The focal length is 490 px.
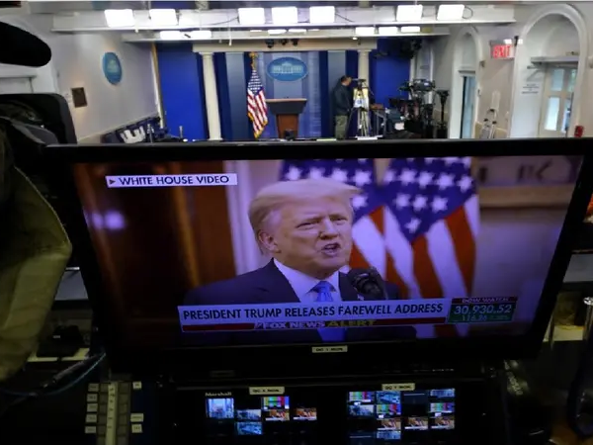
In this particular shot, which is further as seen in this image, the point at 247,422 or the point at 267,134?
the point at 267,134

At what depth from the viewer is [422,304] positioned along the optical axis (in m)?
0.87

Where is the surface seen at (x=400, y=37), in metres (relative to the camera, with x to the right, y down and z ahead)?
(1.93, -3.42, 9.00)

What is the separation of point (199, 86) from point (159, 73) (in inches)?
30.0

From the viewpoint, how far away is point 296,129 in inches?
314

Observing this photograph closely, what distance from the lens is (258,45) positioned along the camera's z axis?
9203 millimetres

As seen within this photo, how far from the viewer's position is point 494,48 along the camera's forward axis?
6.12 m

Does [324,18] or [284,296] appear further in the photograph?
[324,18]

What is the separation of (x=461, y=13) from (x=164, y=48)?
6.07 metres

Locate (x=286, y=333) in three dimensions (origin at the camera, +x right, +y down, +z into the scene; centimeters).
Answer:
(-2, 20, 90)

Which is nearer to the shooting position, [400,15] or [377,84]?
[400,15]

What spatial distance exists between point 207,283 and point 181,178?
197mm

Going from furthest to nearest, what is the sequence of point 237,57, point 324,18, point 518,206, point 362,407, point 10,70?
point 237,57 > point 324,18 > point 10,70 > point 362,407 > point 518,206

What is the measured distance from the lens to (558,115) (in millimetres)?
5391

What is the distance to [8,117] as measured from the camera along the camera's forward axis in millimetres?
928

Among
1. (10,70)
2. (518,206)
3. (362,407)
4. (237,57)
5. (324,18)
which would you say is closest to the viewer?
(518,206)

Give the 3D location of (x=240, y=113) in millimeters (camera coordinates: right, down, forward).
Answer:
(-1097, -2160, 9790)

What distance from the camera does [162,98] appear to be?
9.65m

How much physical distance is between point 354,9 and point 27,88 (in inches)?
137

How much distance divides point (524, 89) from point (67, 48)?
520cm

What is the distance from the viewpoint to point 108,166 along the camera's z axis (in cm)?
74

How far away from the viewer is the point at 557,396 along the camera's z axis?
1.22 metres

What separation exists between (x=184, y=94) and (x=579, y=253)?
30.3 ft
